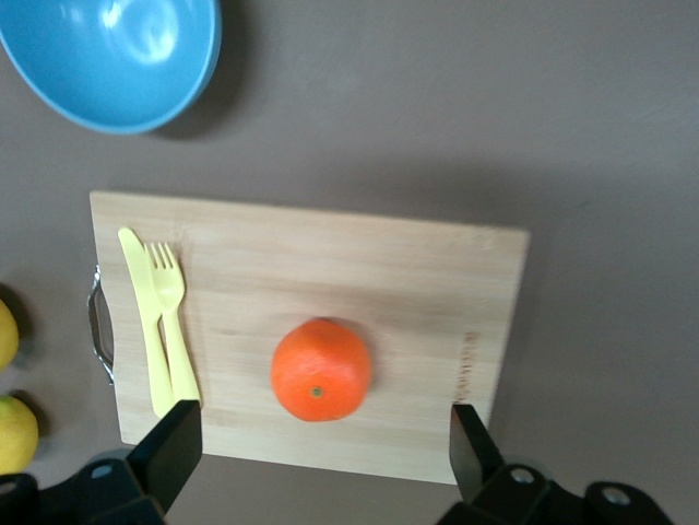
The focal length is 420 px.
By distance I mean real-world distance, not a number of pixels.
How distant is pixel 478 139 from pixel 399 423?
0.24 meters

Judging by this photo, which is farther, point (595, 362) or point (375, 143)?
point (595, 362)

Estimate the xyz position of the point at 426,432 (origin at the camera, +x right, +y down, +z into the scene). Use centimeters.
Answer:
(6.4, 14.4, 36.7)

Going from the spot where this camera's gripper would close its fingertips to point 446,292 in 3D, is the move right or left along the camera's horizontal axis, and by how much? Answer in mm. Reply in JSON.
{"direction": "right", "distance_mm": 82}

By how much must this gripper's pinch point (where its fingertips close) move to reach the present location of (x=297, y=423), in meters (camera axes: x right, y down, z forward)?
(-0.039, 0.076, 0.210)

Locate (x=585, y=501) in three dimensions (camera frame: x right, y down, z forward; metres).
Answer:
(0.055, 0.056, 0.100)

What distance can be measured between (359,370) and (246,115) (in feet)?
0.66

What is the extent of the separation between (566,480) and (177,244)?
40.1 centimetres

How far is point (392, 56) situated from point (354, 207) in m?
0.11

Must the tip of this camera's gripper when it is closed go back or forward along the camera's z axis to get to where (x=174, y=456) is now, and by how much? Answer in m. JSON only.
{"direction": "back", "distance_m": 0.036}

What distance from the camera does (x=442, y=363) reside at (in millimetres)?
344

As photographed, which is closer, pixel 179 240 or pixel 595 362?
pixel 179 240

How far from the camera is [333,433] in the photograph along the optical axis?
37.4cm

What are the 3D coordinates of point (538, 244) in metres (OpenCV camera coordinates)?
(0.142, -0.017, 0.321)

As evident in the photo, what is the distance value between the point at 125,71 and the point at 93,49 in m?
0.02

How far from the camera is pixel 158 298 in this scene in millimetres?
336

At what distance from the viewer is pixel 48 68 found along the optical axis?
267mm

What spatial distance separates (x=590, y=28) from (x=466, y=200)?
5.26 inches

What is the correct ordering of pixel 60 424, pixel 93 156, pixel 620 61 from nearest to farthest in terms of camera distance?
pixel 620 61 → pixel 93 156 → pixel 60 424

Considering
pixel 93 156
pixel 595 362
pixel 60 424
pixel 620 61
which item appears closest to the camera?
pixel 620 61

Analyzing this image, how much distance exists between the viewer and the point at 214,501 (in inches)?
16.68

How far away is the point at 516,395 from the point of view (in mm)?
363

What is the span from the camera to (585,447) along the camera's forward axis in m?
0.38

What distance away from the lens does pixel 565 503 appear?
0.10 metres

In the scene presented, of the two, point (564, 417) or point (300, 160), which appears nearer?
point (300, 160)

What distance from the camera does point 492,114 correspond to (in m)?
0.29

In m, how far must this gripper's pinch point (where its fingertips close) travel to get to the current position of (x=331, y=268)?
0.17
